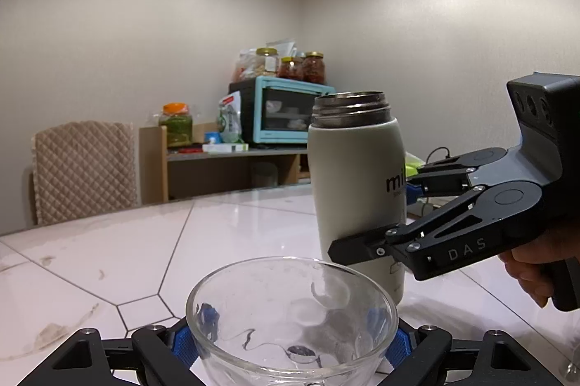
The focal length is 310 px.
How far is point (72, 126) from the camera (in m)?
0.880
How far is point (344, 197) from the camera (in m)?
0.181
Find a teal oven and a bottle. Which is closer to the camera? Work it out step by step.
Teal oven: pixel (277, 107), depth ≈ 127.5 cm
Bottle: pixel (355, 144), depth ≈ 16.5 cm
Depths: 16.5 < 127.5
Answer: bottle
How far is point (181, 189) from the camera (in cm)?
133.1
